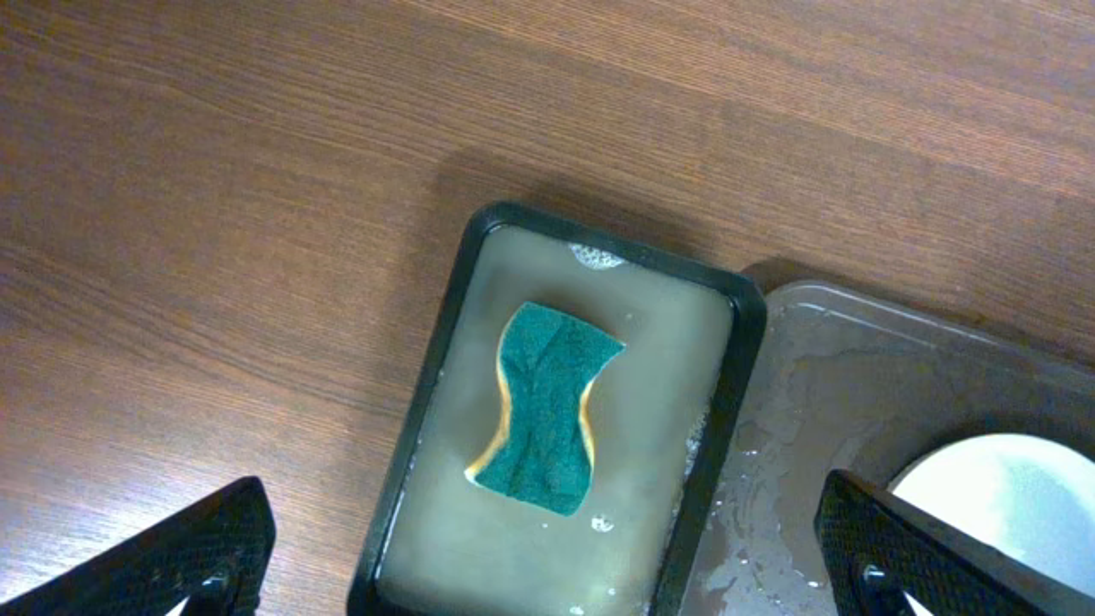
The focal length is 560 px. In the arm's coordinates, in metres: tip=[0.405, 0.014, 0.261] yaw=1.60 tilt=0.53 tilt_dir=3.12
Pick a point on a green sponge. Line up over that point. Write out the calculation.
Green sponge: at (534, 464)
Going straight down, the gripper lands at: (534, 395)
Error right in the image ≈ 0.001 m
Error up in the image ≈ -0.040 m
Image right, in the arm's axes = (cos(yaw), sin(yaw)) = (cos(1.60), sin(1.60)) = (-0.029, 1.000)
Image up, in the arm's axes = (-sin(yaw), cos(yaw)) = (-1.000, -0.029)
Move = error right · image right + error up · image up = 0.001 · (-0.029, 1.000) + (-0.040) · (-1.000, -0.029) = (0.040, 0.002) m
New position = tip + move = (0.405, 0.014) + (0.040, 0.002) = (0.445, 0.016) m
Distance to move = √(0.040² + 0.002²) = 0.040 m
Lined up before moving (within 0.02 m)? 0.040 ≥ 0.02, so no
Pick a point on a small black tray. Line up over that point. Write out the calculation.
Small black tray: at (503, 214)
Going straight down, the gripper lands at: (534, 395)
Error right in the image ≈ -0.021 m
Error up in the image ≈ 0.114 m
Image right, in the arm's axes = (cos(yaw), sin(yaw)) = (cos(1.60), sin(1.60)) = (-0.029, 1.000)
Image up, in the arm's axes = (-sin(yaw), cos(yaw)) = (-1.000, -0.029)
Move = error right · image right + error up · image up = -0.021 · (-0.029, 1.000) + 0.114 · (-1.000, -0.029) = (-0.113, -0.024) m
New position = tip + move = (0.405, 0.014) + (-0.113, -0.024) = (0.292, -0.010) m
Distance to move = √((-0.113)² + (-0.024)²) = 0.116 m
Lined up before moving (within 0.02 m)? 0.116 ≥ 0.02, so no
